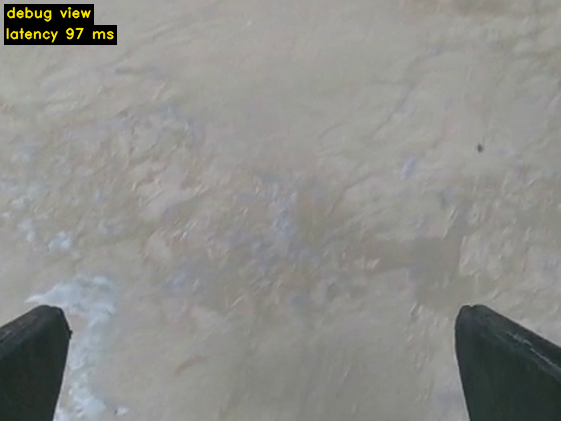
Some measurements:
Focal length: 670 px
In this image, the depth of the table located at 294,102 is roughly 10.7 in.
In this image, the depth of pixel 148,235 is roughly 9.9 in.
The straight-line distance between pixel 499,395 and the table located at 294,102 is 6.7 in.
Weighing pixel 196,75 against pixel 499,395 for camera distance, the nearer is pixel 499,395.
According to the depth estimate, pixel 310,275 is 9.8 in from the camera.
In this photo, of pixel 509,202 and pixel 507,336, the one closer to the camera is pixel 507,336.
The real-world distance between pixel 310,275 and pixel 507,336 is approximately 5.2 in.
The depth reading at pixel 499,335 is 4.9 in.
